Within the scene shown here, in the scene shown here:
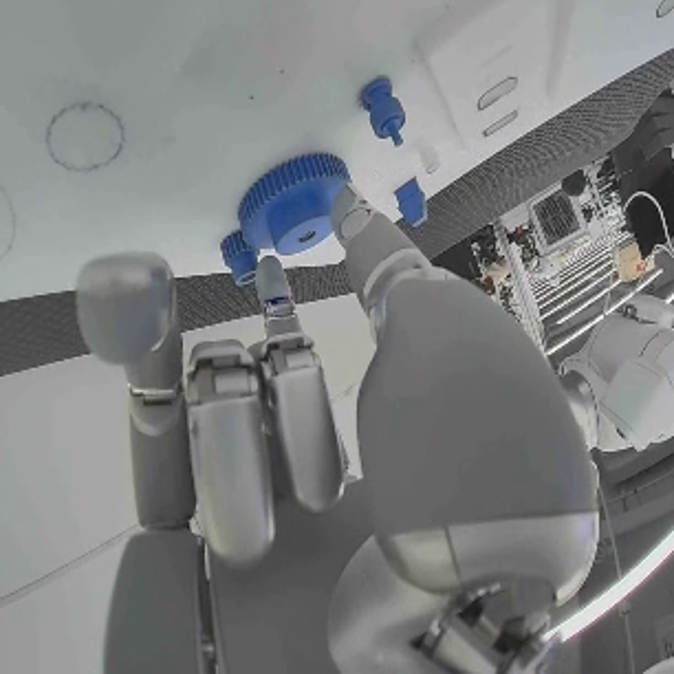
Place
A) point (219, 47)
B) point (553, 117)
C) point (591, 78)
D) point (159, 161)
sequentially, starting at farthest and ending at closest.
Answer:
point (553, 117) > point (591, 78) > point (159, 161) > point (219, 47)

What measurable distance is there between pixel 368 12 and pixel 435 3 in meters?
0.024

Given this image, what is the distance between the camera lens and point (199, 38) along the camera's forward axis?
5.6 centimetres

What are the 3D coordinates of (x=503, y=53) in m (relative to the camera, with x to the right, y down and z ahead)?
(0.072, -0.099, 0.093)

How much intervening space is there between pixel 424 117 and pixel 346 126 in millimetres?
45

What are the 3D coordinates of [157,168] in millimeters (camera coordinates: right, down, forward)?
(-64, -46, 88)

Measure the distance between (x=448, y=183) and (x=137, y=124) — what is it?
23.8cm

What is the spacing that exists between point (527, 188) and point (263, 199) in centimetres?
43.8

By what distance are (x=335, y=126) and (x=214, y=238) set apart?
3.26 inches

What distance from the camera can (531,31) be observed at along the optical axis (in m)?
0.083

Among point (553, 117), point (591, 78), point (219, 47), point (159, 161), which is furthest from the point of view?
point (553, 117)

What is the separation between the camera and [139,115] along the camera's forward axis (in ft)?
0.217

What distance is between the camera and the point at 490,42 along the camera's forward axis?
8.6 cm

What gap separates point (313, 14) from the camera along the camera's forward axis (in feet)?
0.206

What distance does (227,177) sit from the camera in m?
0.113

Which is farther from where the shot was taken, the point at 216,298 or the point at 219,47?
the point at 216,298

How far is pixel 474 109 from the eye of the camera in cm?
12.5

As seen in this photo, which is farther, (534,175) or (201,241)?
(534,175)

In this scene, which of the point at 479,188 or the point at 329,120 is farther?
the point at 479,188

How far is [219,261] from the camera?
0.179 m

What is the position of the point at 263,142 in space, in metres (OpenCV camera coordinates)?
(-0.030, -0.060, 0.104)

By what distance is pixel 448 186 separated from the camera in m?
0.246
